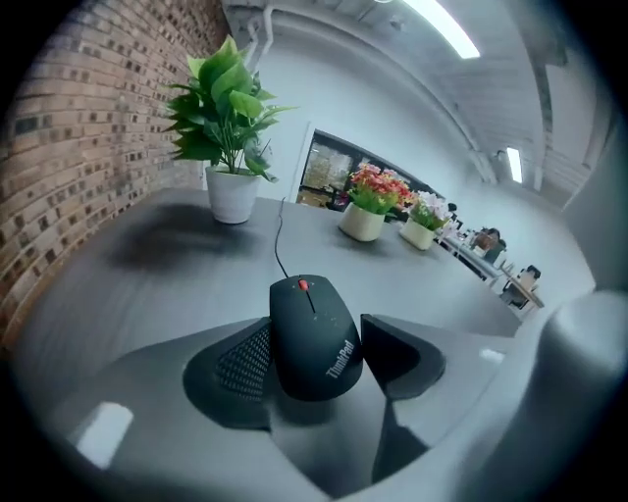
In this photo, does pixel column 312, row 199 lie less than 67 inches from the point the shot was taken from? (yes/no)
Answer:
No
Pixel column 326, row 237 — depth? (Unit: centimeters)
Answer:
34.9 centimeters
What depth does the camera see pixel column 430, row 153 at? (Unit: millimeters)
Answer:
2332 millimeters
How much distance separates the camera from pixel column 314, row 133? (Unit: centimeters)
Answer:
187.1 centimeters
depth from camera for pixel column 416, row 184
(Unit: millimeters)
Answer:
2824 millimeters
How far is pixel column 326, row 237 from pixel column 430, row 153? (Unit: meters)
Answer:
3.700 meters
